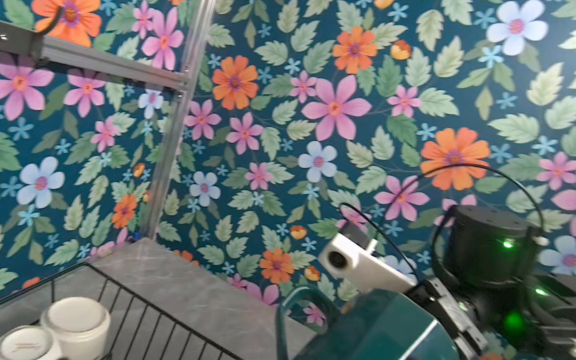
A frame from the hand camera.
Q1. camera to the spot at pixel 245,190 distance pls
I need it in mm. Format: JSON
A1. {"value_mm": 827}

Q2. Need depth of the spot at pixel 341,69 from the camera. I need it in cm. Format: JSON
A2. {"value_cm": 75.4}

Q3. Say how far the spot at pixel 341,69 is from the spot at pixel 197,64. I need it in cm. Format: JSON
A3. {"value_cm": 34.5}

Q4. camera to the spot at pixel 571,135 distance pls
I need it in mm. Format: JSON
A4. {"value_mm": 681}

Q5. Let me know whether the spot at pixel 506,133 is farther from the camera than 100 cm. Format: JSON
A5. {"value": false}

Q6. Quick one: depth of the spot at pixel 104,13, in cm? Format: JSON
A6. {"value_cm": 51.8}

